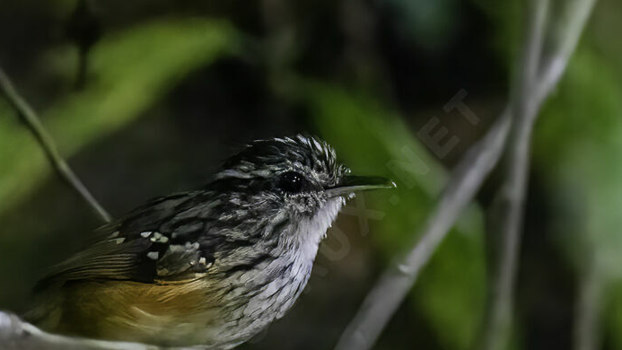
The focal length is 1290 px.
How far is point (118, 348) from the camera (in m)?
0.322
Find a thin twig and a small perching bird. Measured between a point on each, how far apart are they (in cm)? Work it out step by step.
Thin twig: at (421, 247), depth ≈ 37.1 cm
Small perching bird: at (205, 254), depth ≈ 33.9 cm
Offset across the image ≈ 5.9 cm
Depth offset = 37.1 - 33.9 = 3.2 cm
Total distance = √(offset across the image² + depth offset²) = √(5.9² + 3.2²) = 6.7 cm
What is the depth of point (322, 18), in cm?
38.1
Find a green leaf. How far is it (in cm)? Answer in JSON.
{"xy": [74, 122], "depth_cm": 35.5}
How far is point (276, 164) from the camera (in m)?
0.352
